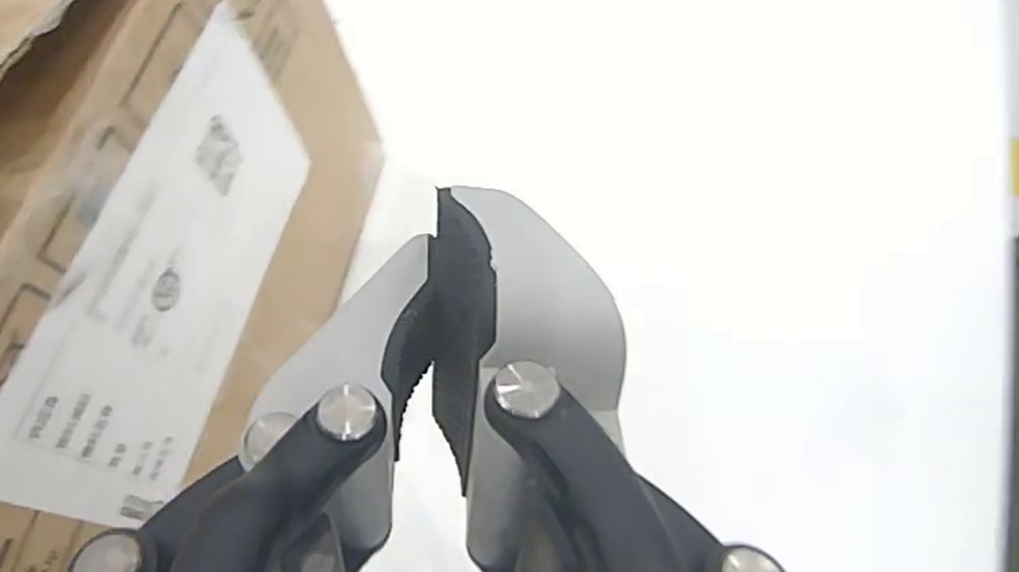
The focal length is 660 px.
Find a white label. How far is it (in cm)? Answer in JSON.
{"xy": [96, 417], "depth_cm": 15.4}
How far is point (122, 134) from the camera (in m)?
0.15
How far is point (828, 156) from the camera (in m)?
0.28
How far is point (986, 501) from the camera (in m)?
0.21
